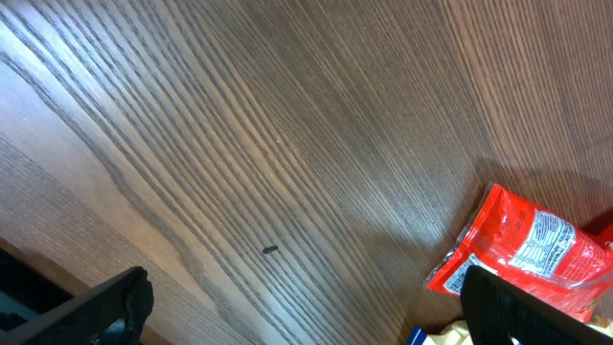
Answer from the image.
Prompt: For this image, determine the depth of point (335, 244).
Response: That's 25.2 centimeters.

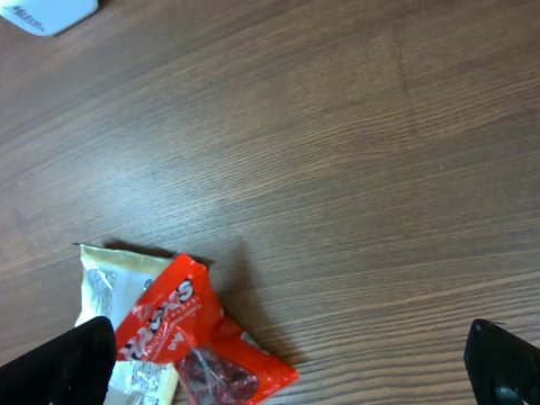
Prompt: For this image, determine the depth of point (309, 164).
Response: That's 32.1 centimeters.

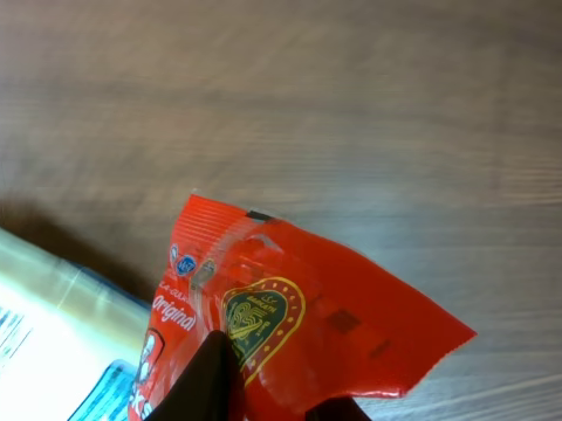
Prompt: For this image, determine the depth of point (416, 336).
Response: That's 7.4 centimeters.

